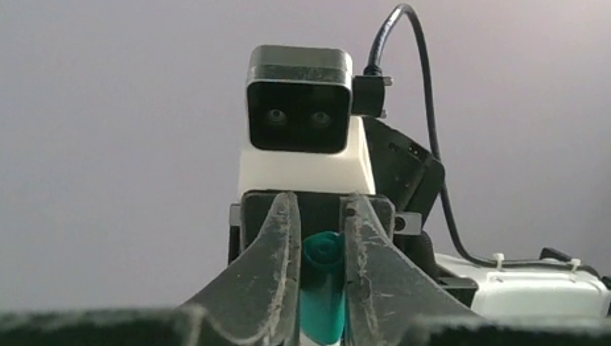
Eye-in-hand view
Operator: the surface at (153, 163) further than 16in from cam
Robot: yes
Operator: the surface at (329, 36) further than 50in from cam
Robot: no
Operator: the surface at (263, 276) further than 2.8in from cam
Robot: yes
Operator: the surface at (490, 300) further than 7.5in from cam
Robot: yes
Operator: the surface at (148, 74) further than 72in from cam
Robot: no
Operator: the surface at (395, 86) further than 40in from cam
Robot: no
